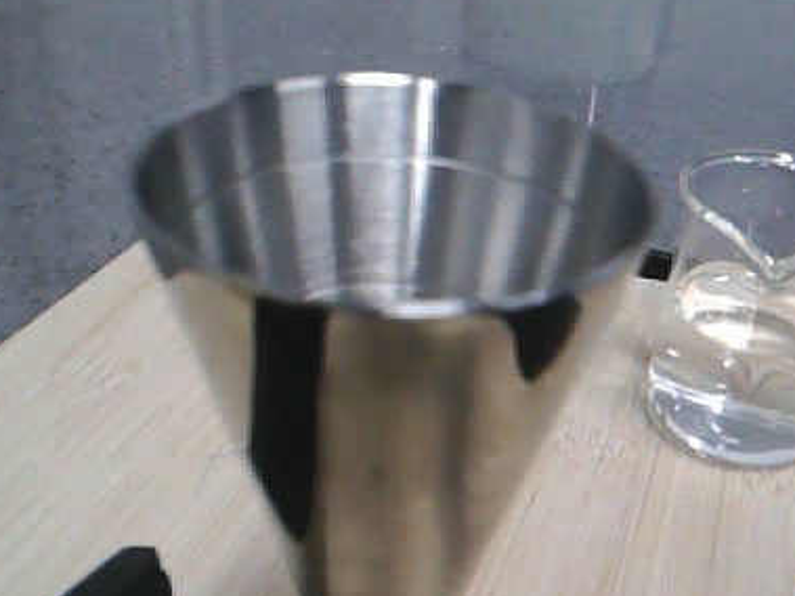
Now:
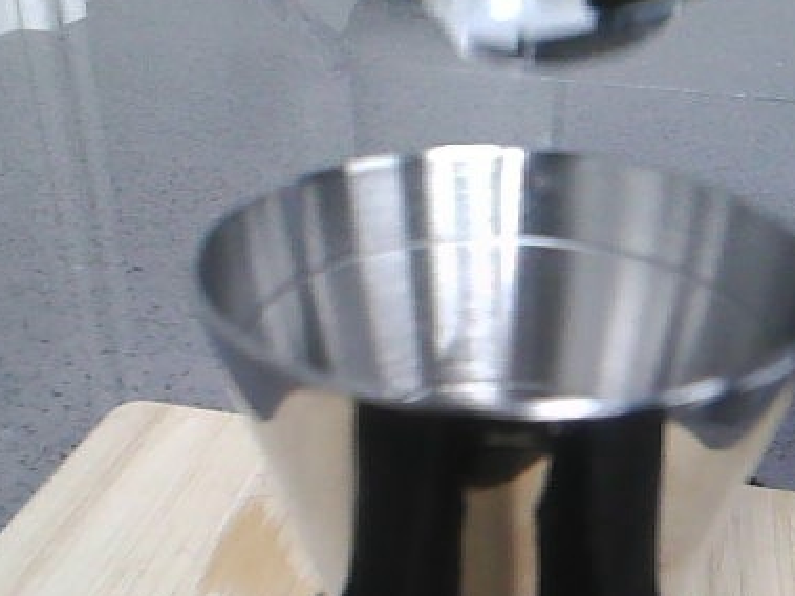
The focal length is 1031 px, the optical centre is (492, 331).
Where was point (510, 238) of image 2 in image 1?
moved
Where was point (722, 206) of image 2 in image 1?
moved
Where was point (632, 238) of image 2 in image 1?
moved
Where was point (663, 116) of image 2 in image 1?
[768, 11]
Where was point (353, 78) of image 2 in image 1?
out of view
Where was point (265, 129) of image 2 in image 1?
out of view
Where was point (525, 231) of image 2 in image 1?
moved
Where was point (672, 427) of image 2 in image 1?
on the gripper
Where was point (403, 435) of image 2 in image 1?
on the gripper
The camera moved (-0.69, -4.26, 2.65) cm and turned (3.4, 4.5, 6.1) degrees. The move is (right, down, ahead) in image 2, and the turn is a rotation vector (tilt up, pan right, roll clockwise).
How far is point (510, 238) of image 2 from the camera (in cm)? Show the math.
In image 1: it moved, so can't triangulate
Estimated depth ≈ 9.8 cm
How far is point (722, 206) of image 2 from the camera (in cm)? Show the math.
In image 1: it moved, so can't triangulate
Estimated depth ≈ 8.9 cm
